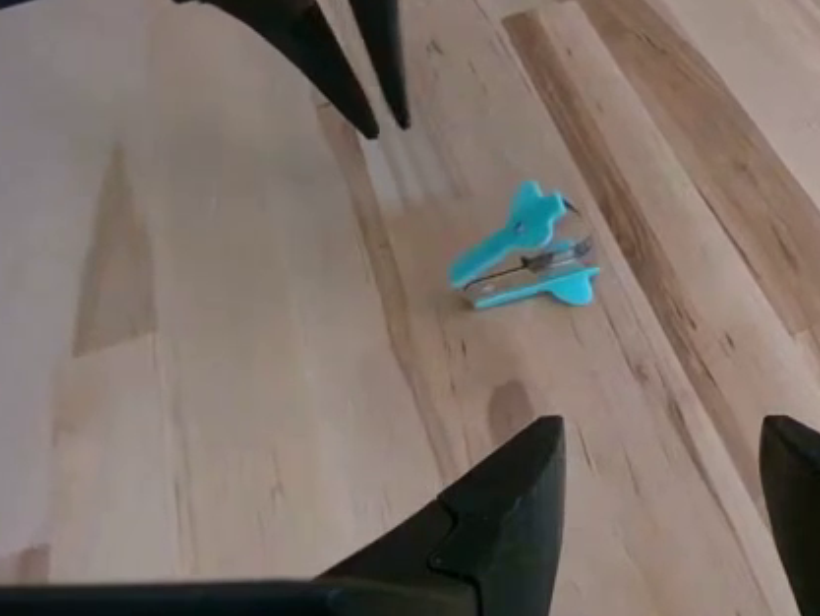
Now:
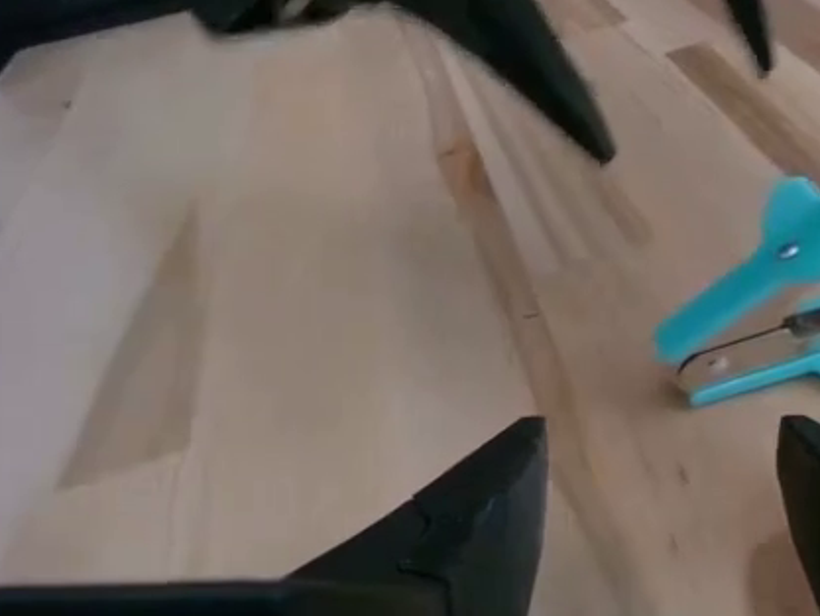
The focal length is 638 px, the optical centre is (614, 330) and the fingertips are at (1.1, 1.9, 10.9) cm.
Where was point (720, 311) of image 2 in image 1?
[484, 261]
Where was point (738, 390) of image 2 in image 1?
[502, 301]
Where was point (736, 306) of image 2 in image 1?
[491, 257]
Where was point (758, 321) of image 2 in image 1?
[506, 264]
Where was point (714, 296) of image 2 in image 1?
[482, 249]
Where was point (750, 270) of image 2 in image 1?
[501, 236]
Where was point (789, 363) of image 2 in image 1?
[533, 285]
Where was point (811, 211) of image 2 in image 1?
[534, 204]
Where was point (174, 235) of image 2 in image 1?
[108, 163]
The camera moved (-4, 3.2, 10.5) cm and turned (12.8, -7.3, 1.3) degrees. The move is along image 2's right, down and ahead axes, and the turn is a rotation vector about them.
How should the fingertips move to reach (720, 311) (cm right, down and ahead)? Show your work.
In image 1: (484, 261)
Lens distortion: small
With the camera's turn undone = (484, 261) rotated by (-12.8, 7.3, -1.3) degrees = (567, 406)
Shift in x = 567 − 720 = -153 px
Pixels from centre = 567 − 614 = -47 px
Depth = (focal length × move right − pixels from centre × move ahead) ÷ shift = (638 × (-4) − (-47) × 10.5) ÷ (-153) = (-2552 − (-493.5)) ÷ (-153) = -2058.5 ÷ (-153) = 13.5 cm
Right of the camera = (x − centre x) × depth ÷ focal length = (720 − 614) × 13.5 ÷ 638 = 2.2 cm
Down from the camera = (y − centre y) × depth ÷ focal length = (311 − 330) × 13.5 ÷ 638 = -0.4 cm
From the fingertips = (right, down, depth) − fingertips = (2.2, -0.4, 13.5) − (1.1, 1.9, 10.9) = (1.1, -2.3, 2.6) cm
If I closed now, would that point be between the fingertips? no
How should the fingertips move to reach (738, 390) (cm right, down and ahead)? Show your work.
In image 1: (502, 301)
Lens distortion: small
With the camera's turn undone = (502, 301) rotated by (-12.8, 7.3, -1.3) degrees = (585, 446)
Shift in x = 585 − 738 = -153 px
Pixels from centre = 585 − 614 = -29 px
Depth = (focal length × move right − pixels from centre × move ahead) ÷ shift = (638 × (-4) − (-29) × 10.5) ÷ (-153) = (-2552 − (-304.5)) ÷ (-153) = -2247.5 ÷ (-153) = 14.7 cm
Right of the camera = (x − centre x) × depth ÷ focal length = (738 − 614) × 14.7 ÷ 638 = 2.9 cm
Down from the camera = (y − centre y) × depth ÷ focal length = (390 − 330) × 14.7 ÷ 638 = 1.4 cm
From the fingertips = (right, down, depth) − fingertips = (2.9, 1.4, 14.7) − (1.1, 1.9, 10.9) = (1.8, -0.5, 3.8) cm
If I closed now, would that point be between the fingertips? no
